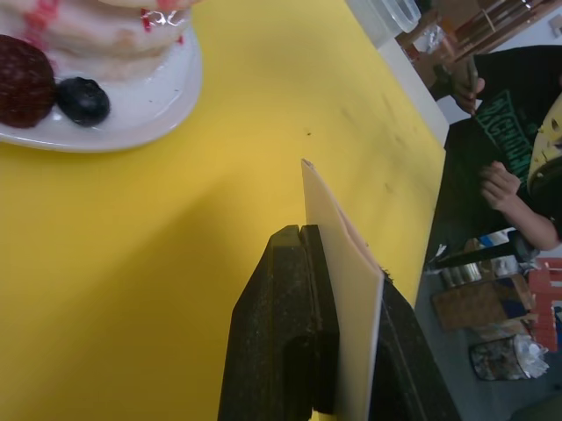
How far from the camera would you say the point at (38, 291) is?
The point at (38, 291) sits about 8.4 centimetres away.
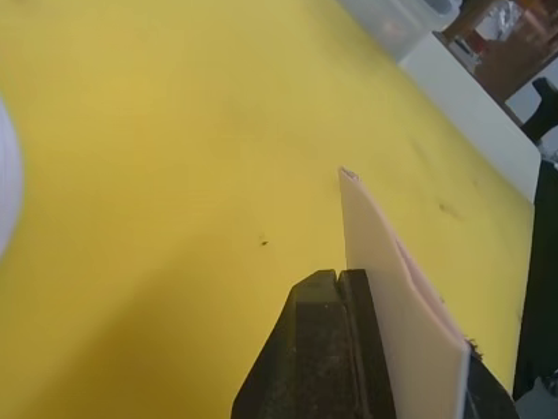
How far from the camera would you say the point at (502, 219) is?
The point at (502, 219) sits about 34.5 centimetres away.
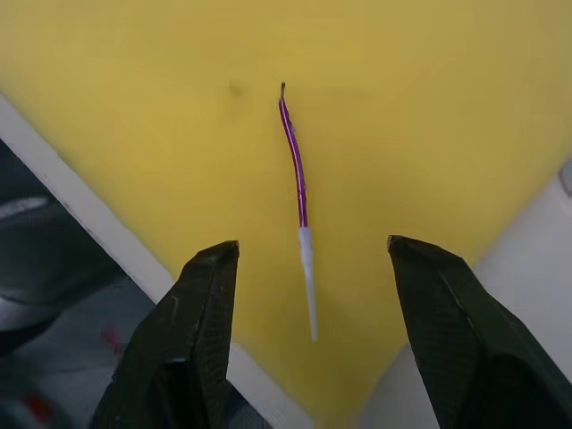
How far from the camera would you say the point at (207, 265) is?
The point at (207, 265) sits about 8.1 centimetres away.
